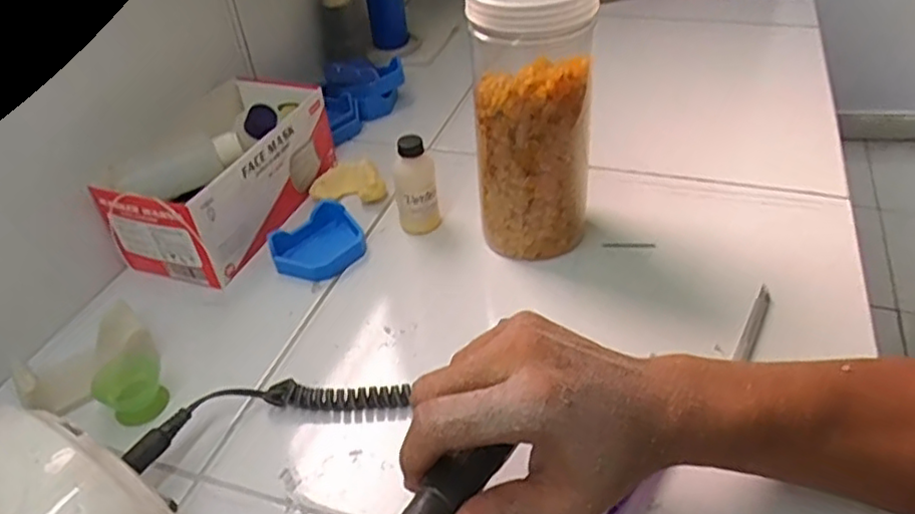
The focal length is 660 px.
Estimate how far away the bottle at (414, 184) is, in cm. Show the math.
Opposite edges: (408, 134), (421, 235)
True span ~ 8.7 cm
Span in pixels = sqrt((421 - 408)**2 + (235 - 134)**2) = 102 px
Distance from the camera = focal length * true span / span in pixels = 660 * 8.7 / 102 = 56.3 cm
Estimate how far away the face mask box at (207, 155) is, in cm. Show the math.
Opposite edges: (122, 258), (324, 101)
True span ~ 23.2 cm
Span in pixels = sqrt((324 - 122)**2 + (258 - 101)**2) = 256 px
Distance from the camera = focal length * true span / span in pixels = 660 * 23.2 / 256 = 59.8 cm
